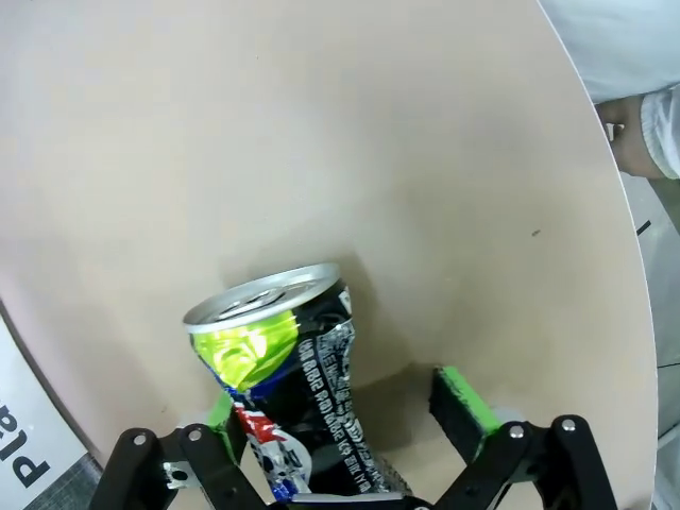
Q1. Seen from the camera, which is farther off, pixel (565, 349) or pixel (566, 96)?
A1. pixel (565, 349)

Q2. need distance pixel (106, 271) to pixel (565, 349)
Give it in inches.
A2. 8 inches

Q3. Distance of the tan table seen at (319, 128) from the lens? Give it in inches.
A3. 5 inches

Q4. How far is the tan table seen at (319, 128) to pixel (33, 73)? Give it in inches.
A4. 6 inches

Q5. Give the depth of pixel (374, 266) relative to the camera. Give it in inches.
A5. 6 inches

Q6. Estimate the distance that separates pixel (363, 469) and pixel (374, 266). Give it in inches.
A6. 3 inches

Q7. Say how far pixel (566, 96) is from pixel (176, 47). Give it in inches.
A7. 6 inches

